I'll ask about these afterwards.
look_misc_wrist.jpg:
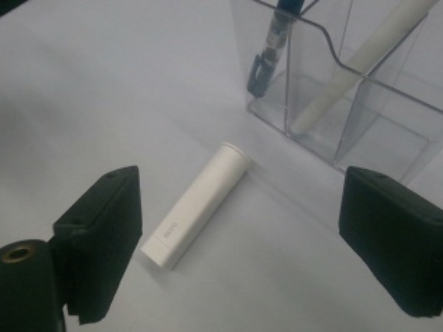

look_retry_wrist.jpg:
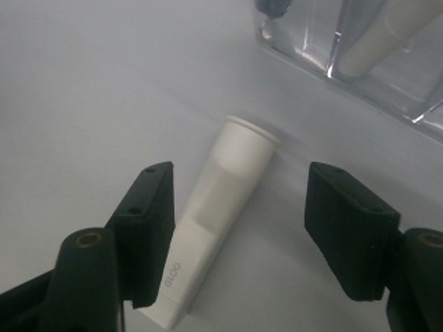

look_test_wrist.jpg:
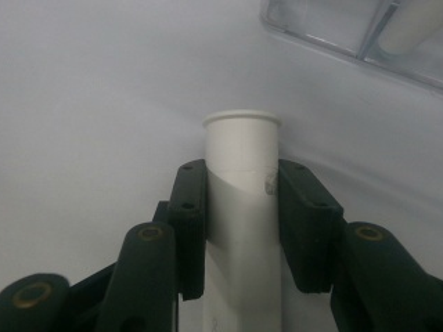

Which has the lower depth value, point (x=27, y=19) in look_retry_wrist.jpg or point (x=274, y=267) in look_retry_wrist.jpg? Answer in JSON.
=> {"result": "point (x=274, y=267) in look_retry_wrist.jpg"}
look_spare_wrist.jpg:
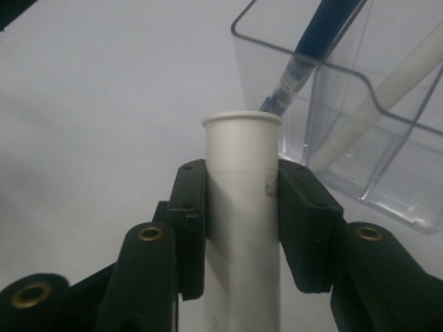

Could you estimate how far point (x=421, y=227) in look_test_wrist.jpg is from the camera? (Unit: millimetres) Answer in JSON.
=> {"result_mm": 107}
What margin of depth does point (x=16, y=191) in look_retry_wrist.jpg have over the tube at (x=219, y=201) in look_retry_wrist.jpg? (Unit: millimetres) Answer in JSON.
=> {"result_mm": 49}
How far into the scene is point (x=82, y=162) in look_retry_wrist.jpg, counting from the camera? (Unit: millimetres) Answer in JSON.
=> {"result_mm": 164}
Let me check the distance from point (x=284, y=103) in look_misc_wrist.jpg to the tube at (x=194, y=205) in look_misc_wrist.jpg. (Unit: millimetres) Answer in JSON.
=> {"result_mm": 88}
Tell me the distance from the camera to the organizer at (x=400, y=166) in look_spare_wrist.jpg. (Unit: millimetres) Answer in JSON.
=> {"result_mm": 143}
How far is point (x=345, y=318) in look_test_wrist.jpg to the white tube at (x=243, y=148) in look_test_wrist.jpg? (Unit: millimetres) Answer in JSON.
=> {"result_mm": 46}
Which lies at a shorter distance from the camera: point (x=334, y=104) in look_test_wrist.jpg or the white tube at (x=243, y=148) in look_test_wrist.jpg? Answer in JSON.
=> {"result": "white tube at (x=243, y=148) in look_test_wrist.jpg"}
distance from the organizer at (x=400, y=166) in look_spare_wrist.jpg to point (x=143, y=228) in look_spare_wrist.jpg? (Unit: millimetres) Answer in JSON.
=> {"result_mm": 127}
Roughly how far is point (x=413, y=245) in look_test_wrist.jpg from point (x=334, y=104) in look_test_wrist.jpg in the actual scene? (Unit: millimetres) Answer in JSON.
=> {"result_mm": 57}
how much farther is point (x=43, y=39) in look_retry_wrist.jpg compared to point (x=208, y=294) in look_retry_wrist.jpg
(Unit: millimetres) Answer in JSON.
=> {"result_mm": 46}
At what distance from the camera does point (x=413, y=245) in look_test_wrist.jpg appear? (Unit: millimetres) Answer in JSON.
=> {"result_mm": 107}
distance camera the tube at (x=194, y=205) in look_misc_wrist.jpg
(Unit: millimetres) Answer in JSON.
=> {"result_mm": 189}
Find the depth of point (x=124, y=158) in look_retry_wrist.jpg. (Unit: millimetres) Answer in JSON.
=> {"result_mm": 159}
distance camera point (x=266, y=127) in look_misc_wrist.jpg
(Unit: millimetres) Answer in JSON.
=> {"result_mm": 237}
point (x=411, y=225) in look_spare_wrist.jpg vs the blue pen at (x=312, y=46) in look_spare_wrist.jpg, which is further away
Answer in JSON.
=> {"result": "point (x=411, y=225) in look_spare_wrist.jpg"}
